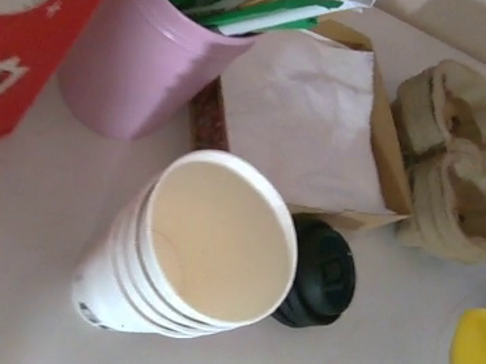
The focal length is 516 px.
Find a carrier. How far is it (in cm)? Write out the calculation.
Location: (455, 161)
Edges: (436, 64), (459, 261)
Apparent size = √((459 − 436)² + (261 − 64)²) = 198 px
Actual size ≈ 20.9 cm
Depth = focal length × actual size / apparent size = 516 × 20.9 / 198 = 54.5 cm
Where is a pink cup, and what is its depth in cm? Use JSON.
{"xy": [126, 56], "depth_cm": 34.3}
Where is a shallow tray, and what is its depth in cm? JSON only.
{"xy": [387, 147], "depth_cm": 53.9}
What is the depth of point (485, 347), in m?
0.085
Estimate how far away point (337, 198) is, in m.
0.484
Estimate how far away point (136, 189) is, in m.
0.418
